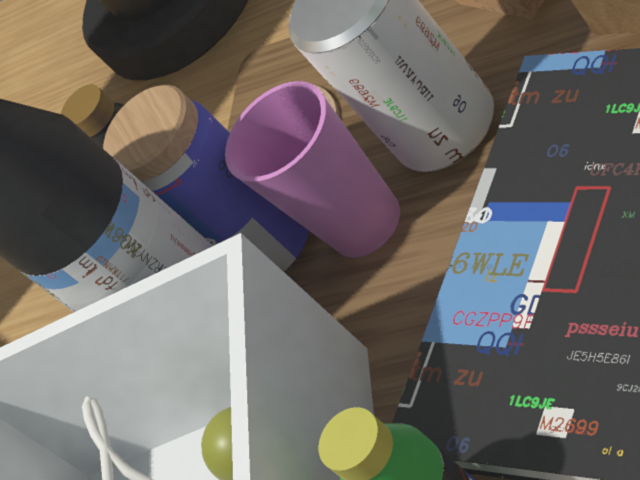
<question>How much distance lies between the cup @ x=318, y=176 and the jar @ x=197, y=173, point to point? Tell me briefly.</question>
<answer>6.8 cm or so.</answer>
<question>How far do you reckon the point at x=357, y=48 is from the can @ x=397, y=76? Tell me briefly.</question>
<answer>~3.1 cm</answer>
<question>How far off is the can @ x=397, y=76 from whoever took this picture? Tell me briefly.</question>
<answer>81.0 cm, roughly.</answer>
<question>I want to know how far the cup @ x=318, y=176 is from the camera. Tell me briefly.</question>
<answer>Maybe 81.0 cm.</answer>
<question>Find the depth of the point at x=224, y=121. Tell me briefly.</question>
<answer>The point at x=224, y=121 sits about 101.6 cm away.</answer>
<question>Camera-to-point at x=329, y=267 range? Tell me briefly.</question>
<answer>About 88.0 cm from the camera.</answer>
